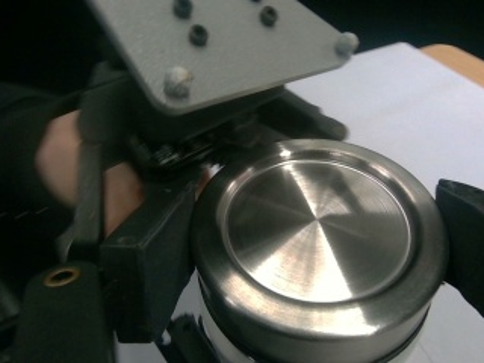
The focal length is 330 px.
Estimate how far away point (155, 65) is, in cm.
7.0
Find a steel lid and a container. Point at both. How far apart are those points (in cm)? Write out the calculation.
Steel lid: at (318, 233), depth ≈ 8.2 cm
Container: at (223, 333), depth ≈ 7.8 cm
Offset in the image plane ≈ 3.3 cm
Depth offset = 8.2 - 7.8 = 0.4 cm
Straight-line distance = sqrt(offset in the image plane^2 + depth offset^2) = sqrt(3.3^2 + 0.4^2) = 3.3 cm
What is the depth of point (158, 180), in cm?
12.0
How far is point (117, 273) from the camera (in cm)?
6.3
